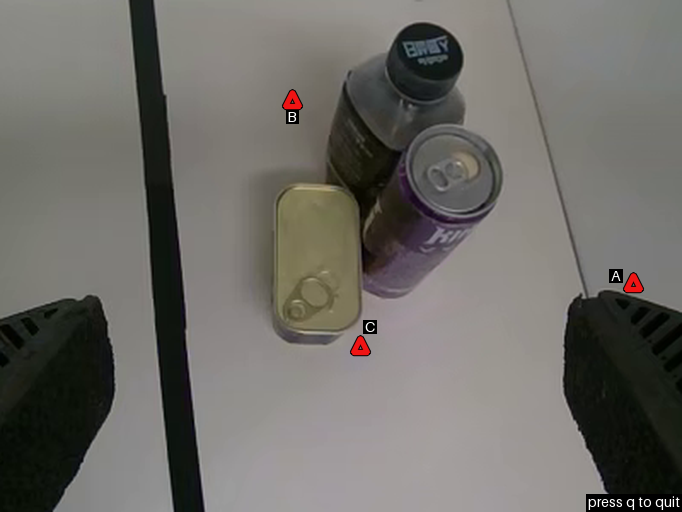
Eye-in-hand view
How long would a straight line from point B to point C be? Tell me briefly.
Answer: Best guess: 0.198 m.
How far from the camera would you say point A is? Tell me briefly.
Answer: The depth is 0.465 m.
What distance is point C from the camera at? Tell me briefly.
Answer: It's about 0.469 m away.
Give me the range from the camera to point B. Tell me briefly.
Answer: Approximately 0.525 m.
